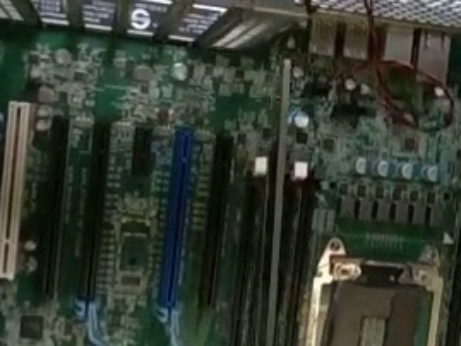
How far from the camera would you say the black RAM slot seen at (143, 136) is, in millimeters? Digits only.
341

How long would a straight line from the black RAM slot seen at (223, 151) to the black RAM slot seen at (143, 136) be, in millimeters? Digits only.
42

